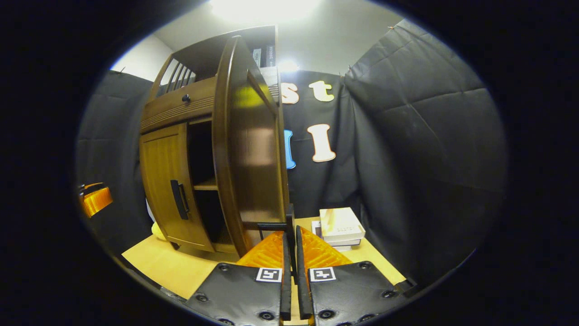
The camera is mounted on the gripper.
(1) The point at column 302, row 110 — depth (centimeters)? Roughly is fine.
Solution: Depth: 112 centimeters.
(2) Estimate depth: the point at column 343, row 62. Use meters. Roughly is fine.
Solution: It's roughly 1.13 meters from the lens.
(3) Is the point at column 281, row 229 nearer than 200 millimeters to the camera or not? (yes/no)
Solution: Yes.
